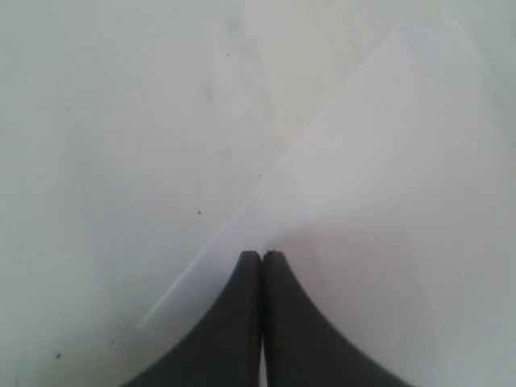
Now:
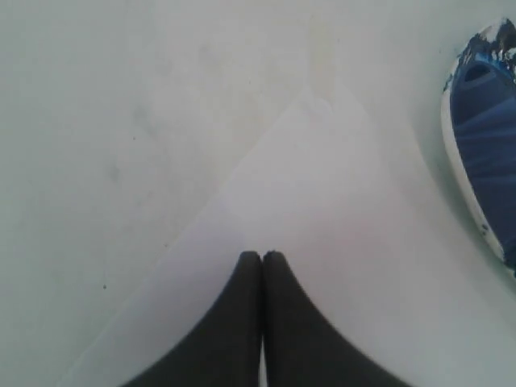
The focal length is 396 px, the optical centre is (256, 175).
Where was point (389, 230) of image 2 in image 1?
[504, 179]
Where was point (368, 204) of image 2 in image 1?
[481, 147]
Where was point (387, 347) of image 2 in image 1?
[497, 305]
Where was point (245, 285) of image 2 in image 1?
on the gripper
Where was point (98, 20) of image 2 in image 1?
out of view
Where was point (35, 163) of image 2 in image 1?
[137, 67]
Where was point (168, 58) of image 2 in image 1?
out of view
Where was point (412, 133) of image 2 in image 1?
out of view
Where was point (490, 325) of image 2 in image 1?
out of view
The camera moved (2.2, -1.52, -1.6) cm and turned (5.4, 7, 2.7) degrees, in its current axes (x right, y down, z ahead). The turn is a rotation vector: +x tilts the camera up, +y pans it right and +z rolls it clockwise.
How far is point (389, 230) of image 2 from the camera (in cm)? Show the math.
In image 1: (504, 179)
Lens distortion: small
Without the rotation = (504, 179) rotated by (-5.4, -7, -2.7) degrees = (443, 205)
Disparity in x = 443 − 389 = 54 px
Pixels from centre = 443 − 256 = 187 px
Depth = (focal length × move right − pixels from centre × move ahead) / disparity = (396 × 2.2 − 187 × (-1.6)) / 54 = (871.2 − (-299.2)) / 54 = 1170.4 / 54 = 21.7 cm
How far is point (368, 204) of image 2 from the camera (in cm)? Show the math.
In image 1: (481, 147)
Lens distortion: small
Without the rotation = (481, 147) rotated by (-5.4, -7, -2.7) degrees = (420, 176)
Disparity in x = 420 − 368 = 52 px
Pixels from centre = 420 − 256 = 164 px
Depth = (focal length × move right − pixels from centre × move ahead) / disparity = (396 × 2.2 − 164 × (-1.6)) / 52 = (871.2 − (-262.4)) / 52 = 1133.6 / 52 = 21.8 cm
